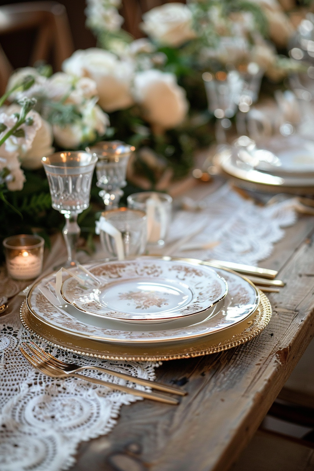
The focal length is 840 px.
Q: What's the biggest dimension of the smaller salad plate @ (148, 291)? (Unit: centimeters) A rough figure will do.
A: 21 cm.
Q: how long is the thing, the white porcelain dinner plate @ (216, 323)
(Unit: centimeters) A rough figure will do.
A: 27 cm.
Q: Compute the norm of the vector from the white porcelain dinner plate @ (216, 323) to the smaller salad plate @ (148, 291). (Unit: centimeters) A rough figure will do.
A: 12 cm.
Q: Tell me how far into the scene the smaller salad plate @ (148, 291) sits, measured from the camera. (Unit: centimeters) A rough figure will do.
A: 108 cm.
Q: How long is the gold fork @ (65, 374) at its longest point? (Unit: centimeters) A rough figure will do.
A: 18 cm.
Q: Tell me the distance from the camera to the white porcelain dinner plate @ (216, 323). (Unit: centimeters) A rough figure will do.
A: 99 cm.
